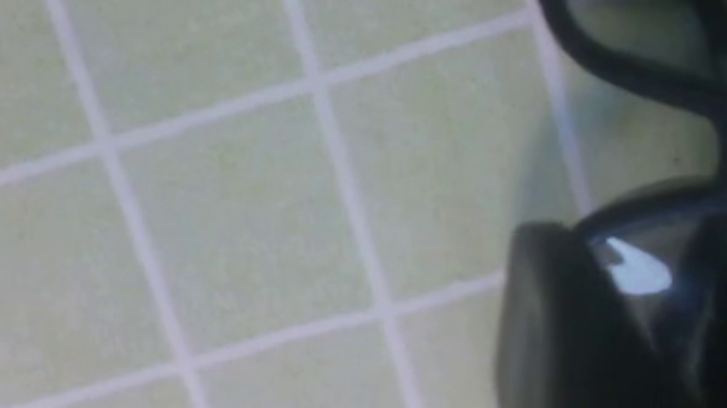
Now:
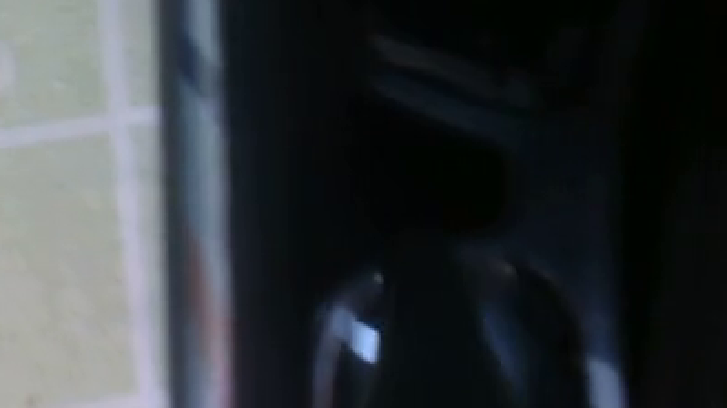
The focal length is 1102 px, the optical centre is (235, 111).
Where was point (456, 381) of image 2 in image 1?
on the gripper
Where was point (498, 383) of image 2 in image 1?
on the gripper
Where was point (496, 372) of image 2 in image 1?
on the gripper
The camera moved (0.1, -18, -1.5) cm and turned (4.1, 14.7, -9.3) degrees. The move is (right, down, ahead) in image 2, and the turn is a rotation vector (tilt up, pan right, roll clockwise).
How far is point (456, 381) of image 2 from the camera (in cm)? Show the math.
Match in image 1: it moves with the camera, so can't triangulate
Depth by eye ≈ 7.5 cm
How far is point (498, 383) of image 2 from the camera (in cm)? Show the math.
Match in image 1: it moves with the camera, so can't triangulate
Depth by eye ≈ 7.6 cm
